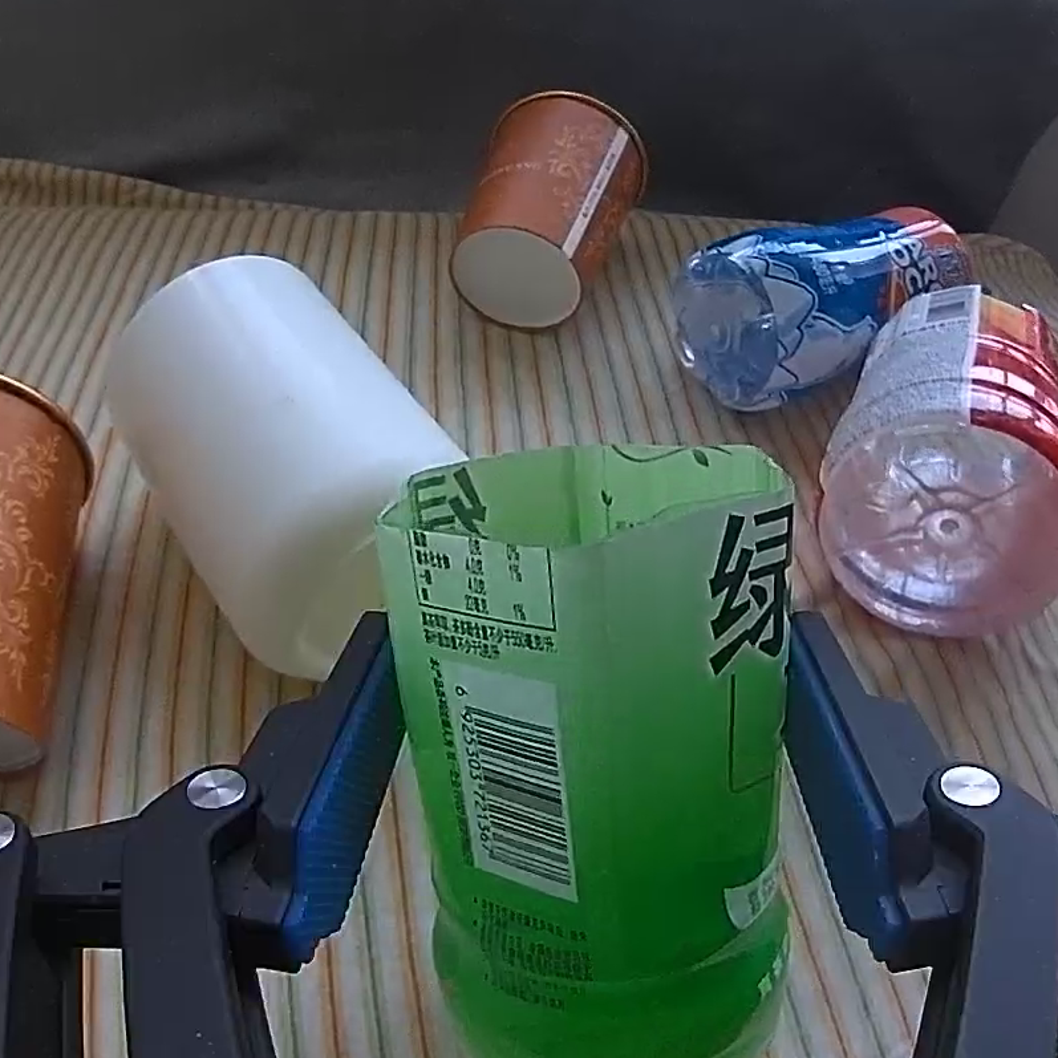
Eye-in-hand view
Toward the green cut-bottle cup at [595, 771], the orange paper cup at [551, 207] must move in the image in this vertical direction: down.
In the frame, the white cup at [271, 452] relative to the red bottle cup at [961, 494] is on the left.
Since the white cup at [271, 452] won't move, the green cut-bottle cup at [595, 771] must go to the left in the image to meet it.
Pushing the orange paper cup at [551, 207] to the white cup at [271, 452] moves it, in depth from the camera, closer
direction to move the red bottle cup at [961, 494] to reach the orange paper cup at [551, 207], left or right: left
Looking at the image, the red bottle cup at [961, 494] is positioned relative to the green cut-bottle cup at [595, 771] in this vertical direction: up.
